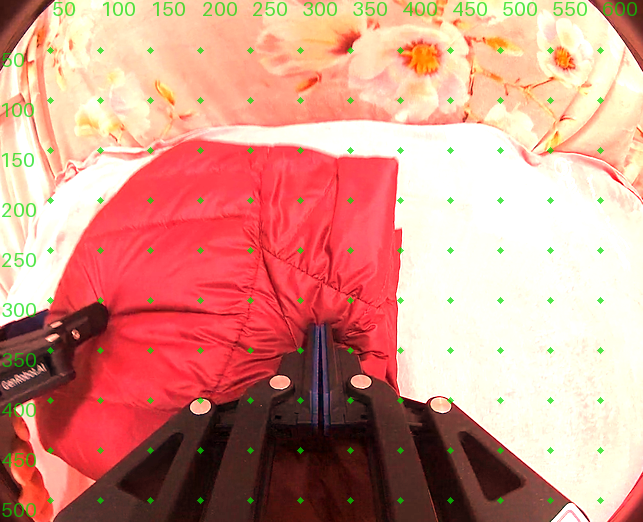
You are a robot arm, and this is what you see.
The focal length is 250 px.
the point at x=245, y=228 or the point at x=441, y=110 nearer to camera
The point at x=245, y=228
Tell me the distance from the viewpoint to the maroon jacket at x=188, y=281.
11.3 centimetres
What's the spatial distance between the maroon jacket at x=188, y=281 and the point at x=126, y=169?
52.0 centimetres
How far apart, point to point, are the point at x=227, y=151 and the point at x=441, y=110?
39.4 centimetres
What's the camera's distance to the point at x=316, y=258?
12.1 centimetres
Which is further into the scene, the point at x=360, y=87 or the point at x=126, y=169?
The point at x=126, y=169
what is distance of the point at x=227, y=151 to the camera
18.2 centimetres
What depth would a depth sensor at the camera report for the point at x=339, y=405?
6.8 centimetres
